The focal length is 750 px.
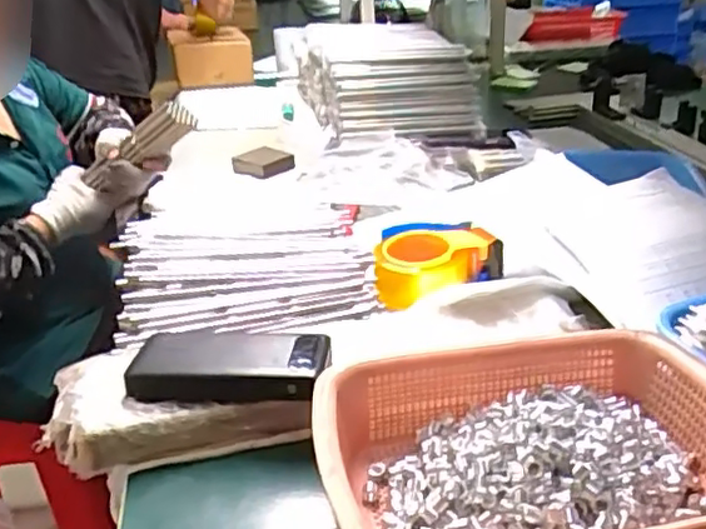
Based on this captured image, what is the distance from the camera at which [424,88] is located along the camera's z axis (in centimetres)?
123.0

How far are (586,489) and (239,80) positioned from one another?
4.669 ft

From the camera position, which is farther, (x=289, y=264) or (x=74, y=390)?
(x=289, y=264)

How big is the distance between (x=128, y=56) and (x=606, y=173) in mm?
956

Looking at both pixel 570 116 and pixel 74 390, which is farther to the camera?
pixel 570 116

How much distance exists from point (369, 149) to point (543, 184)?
38.0 cm

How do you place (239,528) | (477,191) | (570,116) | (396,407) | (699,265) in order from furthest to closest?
1. (570,116)
2. (477,191)
3. (699,265)
4. (396,407)
5. (239,528)

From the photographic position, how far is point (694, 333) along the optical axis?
0.601 m

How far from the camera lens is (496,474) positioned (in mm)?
490

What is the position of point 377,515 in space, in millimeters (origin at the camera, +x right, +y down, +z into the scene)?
(17, 171, 507)

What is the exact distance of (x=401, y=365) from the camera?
0.569 meters

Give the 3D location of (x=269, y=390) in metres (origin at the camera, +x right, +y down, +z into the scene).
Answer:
(-0.064, 0.098, 0.587)

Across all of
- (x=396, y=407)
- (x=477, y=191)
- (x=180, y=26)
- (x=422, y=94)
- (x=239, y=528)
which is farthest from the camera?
(x=180, y=26)

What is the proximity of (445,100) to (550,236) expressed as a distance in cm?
47.5

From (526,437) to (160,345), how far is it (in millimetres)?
299

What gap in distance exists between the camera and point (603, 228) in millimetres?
822

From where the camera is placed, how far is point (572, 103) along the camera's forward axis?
1.523m

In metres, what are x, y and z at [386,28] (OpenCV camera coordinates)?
(0.066, -0.465, 1.470)

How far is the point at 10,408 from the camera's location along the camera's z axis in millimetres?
1039

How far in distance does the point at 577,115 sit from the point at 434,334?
894 millimetres

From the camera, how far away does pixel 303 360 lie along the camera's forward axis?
0.598m

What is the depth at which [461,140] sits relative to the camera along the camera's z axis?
1155 mm

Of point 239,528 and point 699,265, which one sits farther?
point 699,265
